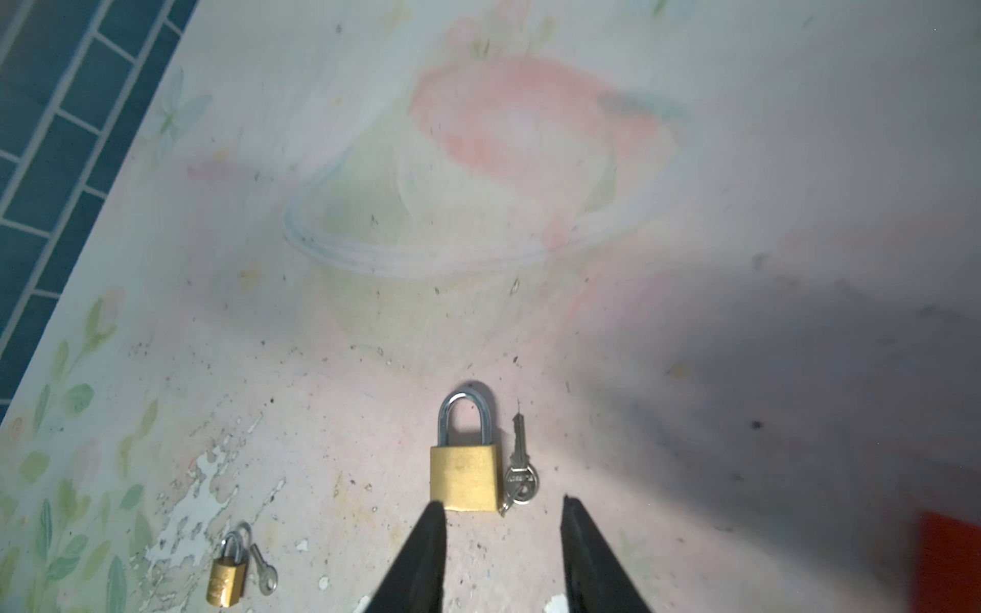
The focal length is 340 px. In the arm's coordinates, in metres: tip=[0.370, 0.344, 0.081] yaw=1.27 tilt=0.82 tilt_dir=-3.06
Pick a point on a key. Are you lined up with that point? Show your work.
Key: at (522, 475)
Going straight down, the gripper lands at: (554, 480)
Error right in the picture ≈ -0.014 m
Error up in the picture ≈ 0.002 m
Picture right, in the arm's axes = (cos(yaw), sin(yaw)) = (cos(1.27), sin(1.27)) = (0.296, 0.955)
Picture up, in the arm's axes = (-sin(yaw), cos(yaw)) = (-0.955, 0.296)
Move = error right · picture right + error up · picture up = -0.014 · (0.296, 0.955) + 0.002 · (-0.955, 0.296) = (-0.006, -0.013) m
Goal = tip + move = (0.370, 0.344) + (-0.006, -0.013) = (0.364, 0.331) m
Distance to move = √((-0.006)² + (-0.013)²) = 0.014 m
Lined up (within 0.02 m)? 0.014 < 0.02, so yes
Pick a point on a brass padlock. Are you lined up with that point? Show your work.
Brass padlock: at (465, 479)
Going straight down, the gripper lands at: (554, 480)
Error right in the picture ≈ -0.040 m
Error up in the picture ≈ 0.000 m
Picture right, in the arm's axes = (cos(yaw), sin(yaw)) = (cos(1.27), sin(1.27)) = (0.296, 0.955)
Picture up, in the arm's axes = (-sin(yaw), cos(yaw)) = (-0.955, 0.296)
Move = error right · picture right + error up · picture up = -0.040 · (0.296, 0.955) + 0.000 · (-0.955, 0.296) = (-0.012, -0.038) m
Goal = tip + move = (0.370, 0.344) + (-0.012, -0.038) = (0.358, 0.306) m
Distance to move = √((-0.012)² + (-0.038)²) = 0.040 m
Lined up (within 0.02 m)? 0.040 ≥ 0.02, so no
